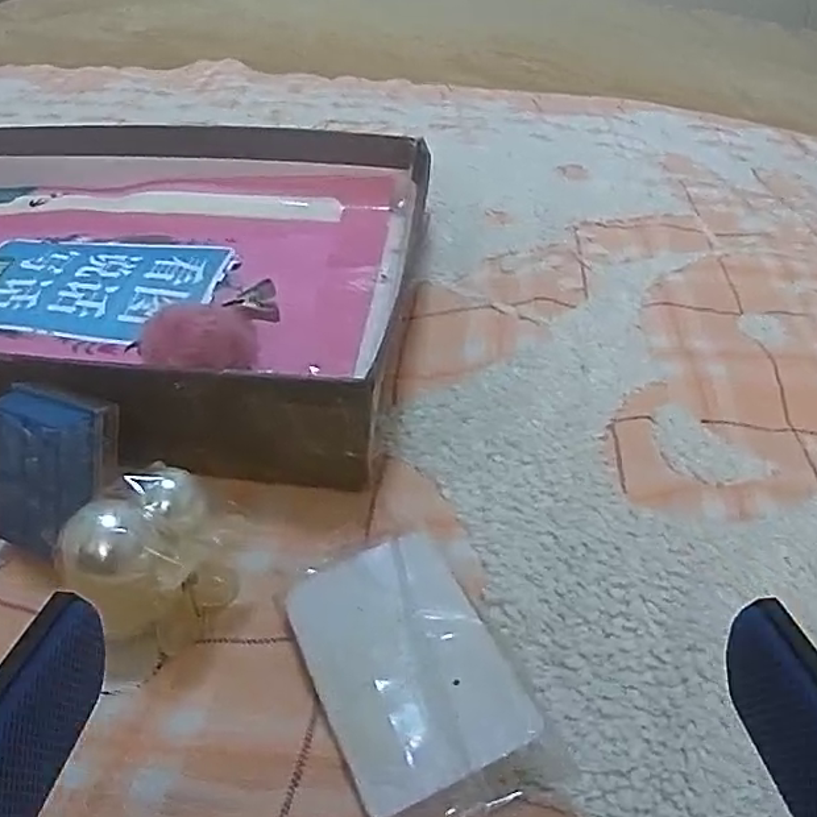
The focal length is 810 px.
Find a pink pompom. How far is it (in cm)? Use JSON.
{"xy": [185, 338], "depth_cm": 25.2}
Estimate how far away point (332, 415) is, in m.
0.23
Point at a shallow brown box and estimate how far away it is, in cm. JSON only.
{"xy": [258, 427], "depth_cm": 23.1}
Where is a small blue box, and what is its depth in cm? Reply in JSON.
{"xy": [53, 444], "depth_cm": 19.2}
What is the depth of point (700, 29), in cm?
119.4
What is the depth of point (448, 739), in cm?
15.4
